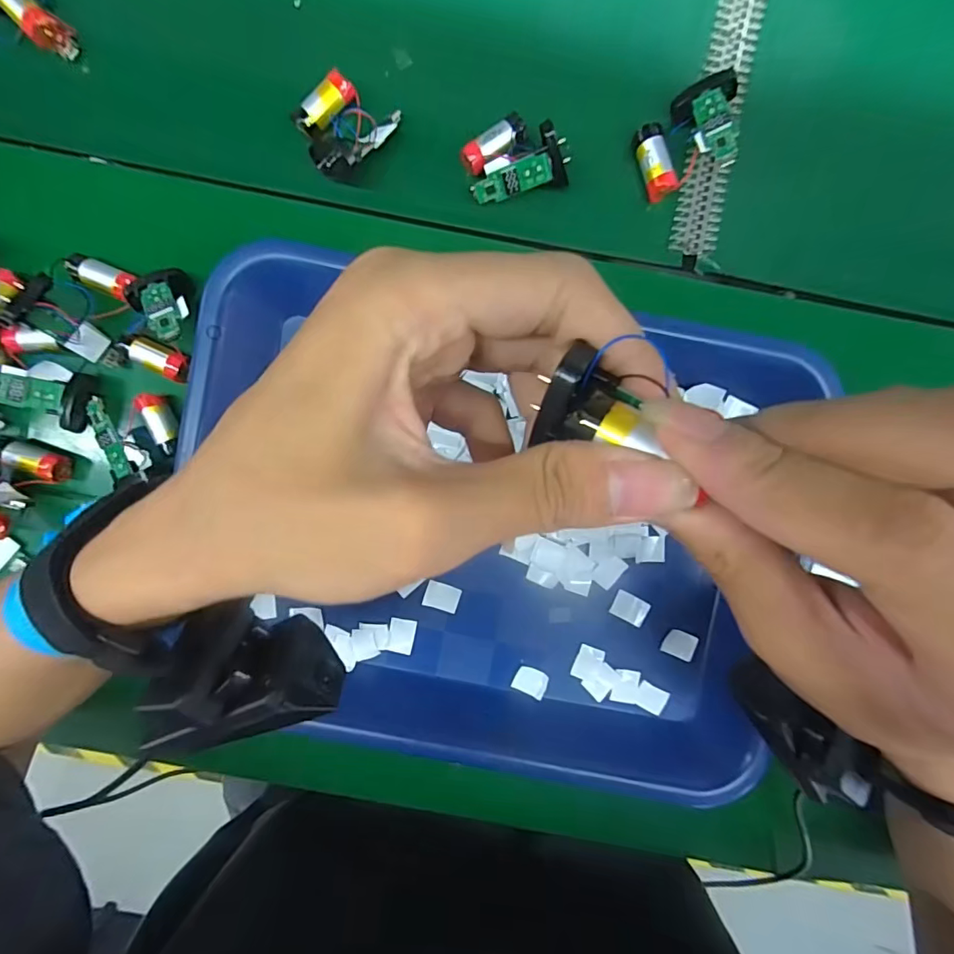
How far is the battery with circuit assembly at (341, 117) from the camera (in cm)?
27.4
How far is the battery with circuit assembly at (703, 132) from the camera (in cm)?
26.9
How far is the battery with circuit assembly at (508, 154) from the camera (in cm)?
27.0
